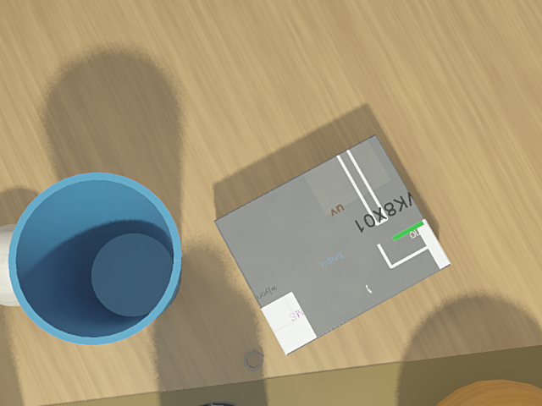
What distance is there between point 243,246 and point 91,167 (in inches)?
3.76

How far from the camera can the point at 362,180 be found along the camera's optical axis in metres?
0.411

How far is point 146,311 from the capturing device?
0.426m

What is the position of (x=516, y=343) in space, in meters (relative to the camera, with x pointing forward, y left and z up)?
(0.427, -0.123, -0.071)

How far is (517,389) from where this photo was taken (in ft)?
1.213

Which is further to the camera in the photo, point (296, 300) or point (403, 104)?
point (403, 104)

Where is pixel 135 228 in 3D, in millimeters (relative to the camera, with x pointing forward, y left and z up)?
(422, 67, -13)

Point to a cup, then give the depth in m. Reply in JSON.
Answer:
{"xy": [95, 259], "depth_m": 0.430}

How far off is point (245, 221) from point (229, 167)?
0.143ft

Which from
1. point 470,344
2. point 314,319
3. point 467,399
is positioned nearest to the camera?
point 467,399

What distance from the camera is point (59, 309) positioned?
36.1cm

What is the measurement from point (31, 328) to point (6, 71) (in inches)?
5.34

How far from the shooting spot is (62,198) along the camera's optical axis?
35.0 cm

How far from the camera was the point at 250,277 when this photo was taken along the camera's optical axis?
0.404 m

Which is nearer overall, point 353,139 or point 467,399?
point 467,399

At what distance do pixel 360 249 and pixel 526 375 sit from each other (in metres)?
0.107

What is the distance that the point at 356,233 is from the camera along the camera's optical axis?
1.336ft

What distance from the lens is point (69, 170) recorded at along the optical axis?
441 mm
